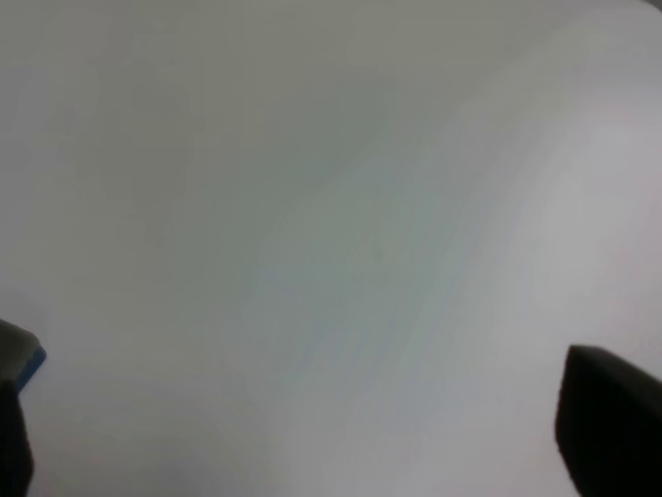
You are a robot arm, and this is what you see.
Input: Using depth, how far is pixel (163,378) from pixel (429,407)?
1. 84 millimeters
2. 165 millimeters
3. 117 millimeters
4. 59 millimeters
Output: 2
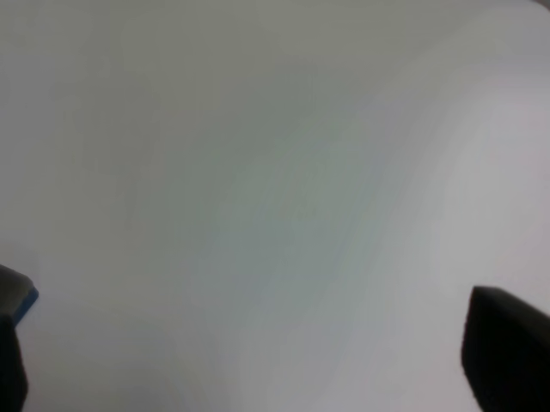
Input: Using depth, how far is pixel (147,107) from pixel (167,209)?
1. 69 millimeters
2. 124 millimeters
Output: 2
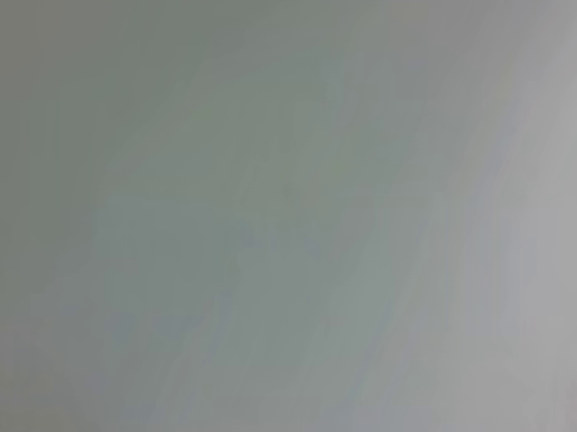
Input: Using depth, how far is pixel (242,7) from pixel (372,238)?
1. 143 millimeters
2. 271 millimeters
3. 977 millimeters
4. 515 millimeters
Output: 1
